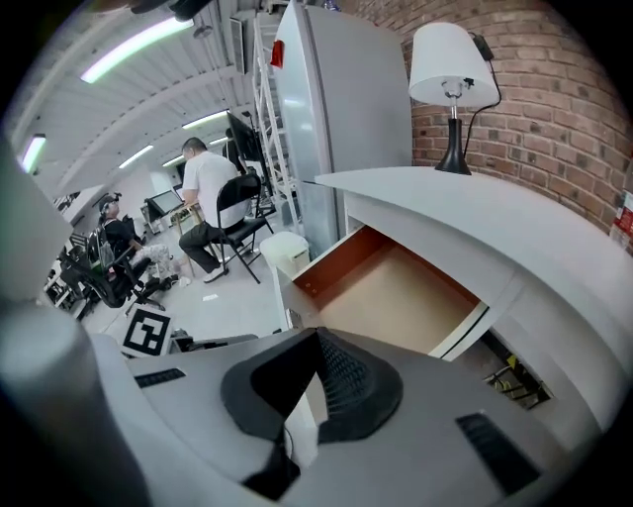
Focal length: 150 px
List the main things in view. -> Lamp, open drawer, white furniture, tall grey cabinet or fridge, chairs, people, black-and-white marker, gripper
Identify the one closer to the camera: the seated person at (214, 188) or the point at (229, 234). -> The seated person at (214, 188)
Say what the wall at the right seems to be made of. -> Brick
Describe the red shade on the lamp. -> The lamp's shade is white, not red.
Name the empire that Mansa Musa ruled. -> Mansa Musa ruled the Mali Empire in West Africa.
